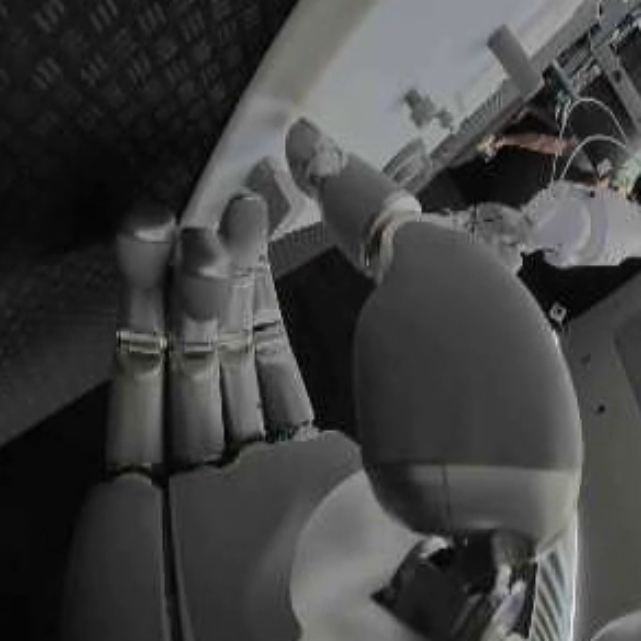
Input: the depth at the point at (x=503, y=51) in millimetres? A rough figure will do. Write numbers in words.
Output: one hundred eighteen millimetres
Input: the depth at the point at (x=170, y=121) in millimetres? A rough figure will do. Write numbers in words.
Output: seventy-six millimetres
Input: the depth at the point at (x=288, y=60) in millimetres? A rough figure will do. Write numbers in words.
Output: seventy-five millimetres
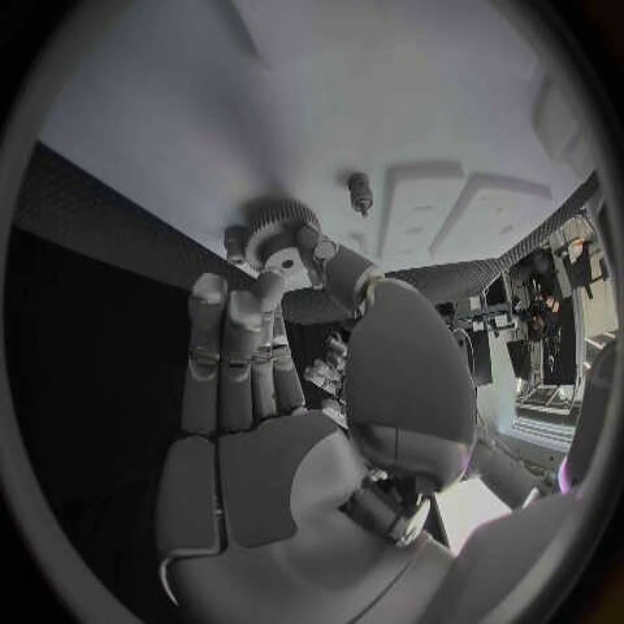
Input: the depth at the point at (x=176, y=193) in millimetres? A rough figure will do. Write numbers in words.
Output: eighty-five millimetres
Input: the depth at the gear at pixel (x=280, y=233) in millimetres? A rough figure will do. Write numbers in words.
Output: one hundred nineteen millimetres
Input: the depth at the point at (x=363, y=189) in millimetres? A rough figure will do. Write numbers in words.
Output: ninety millimetres
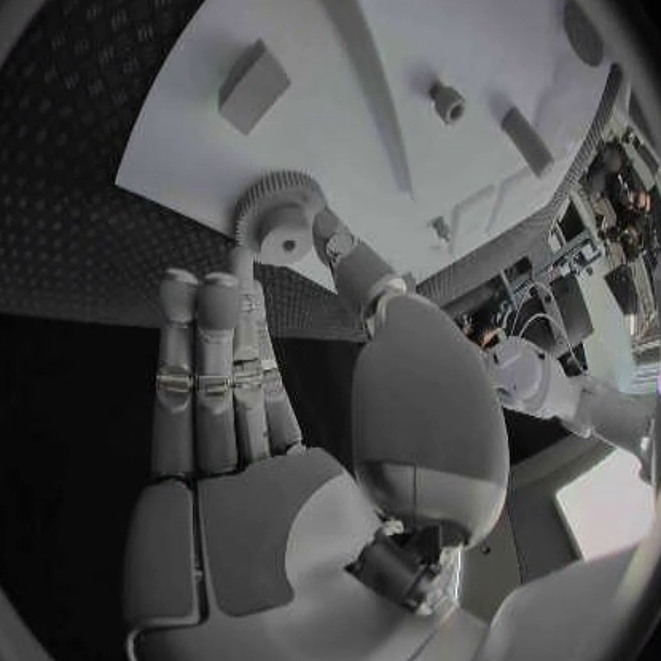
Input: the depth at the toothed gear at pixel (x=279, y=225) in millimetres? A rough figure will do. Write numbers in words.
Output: one hundred seven millimetres
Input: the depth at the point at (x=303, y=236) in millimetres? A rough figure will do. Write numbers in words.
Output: one hundred twenty-two millimetres
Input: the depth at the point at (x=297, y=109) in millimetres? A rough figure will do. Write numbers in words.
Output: seventy-six millimetres
